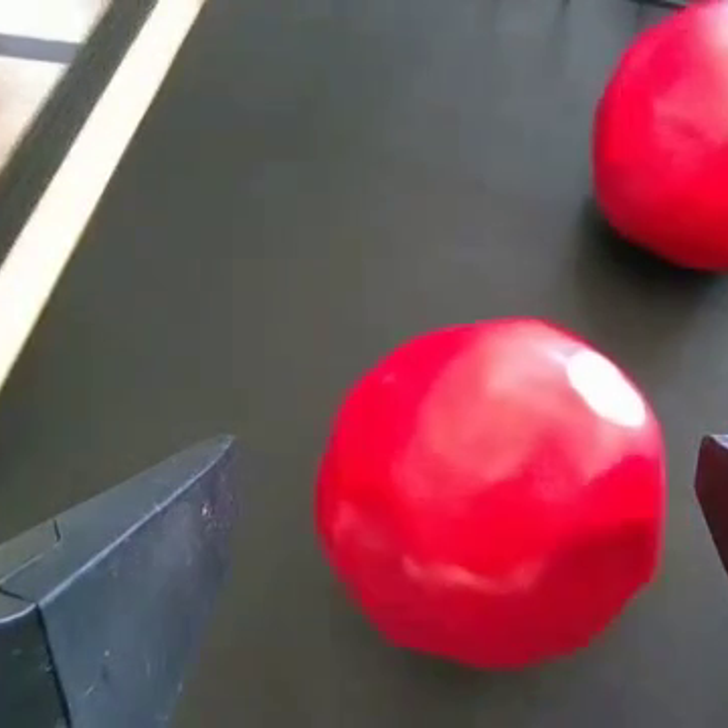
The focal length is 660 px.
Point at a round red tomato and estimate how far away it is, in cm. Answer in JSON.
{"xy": [492, 508], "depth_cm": 9.9}
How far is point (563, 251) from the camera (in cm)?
20.3
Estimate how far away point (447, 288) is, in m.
0.198
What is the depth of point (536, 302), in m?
0.195
